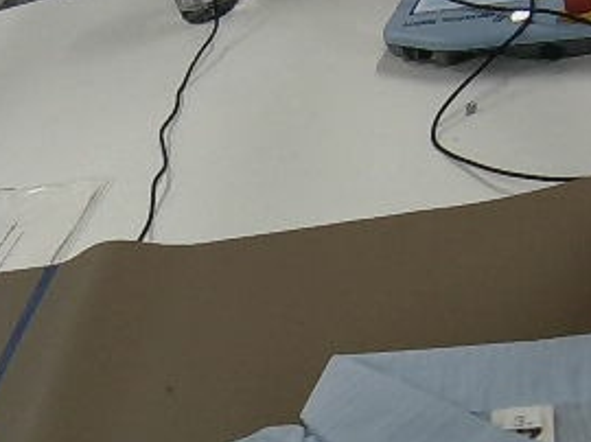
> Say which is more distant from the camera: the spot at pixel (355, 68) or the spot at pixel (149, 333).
the spot at pixel (355, 68)
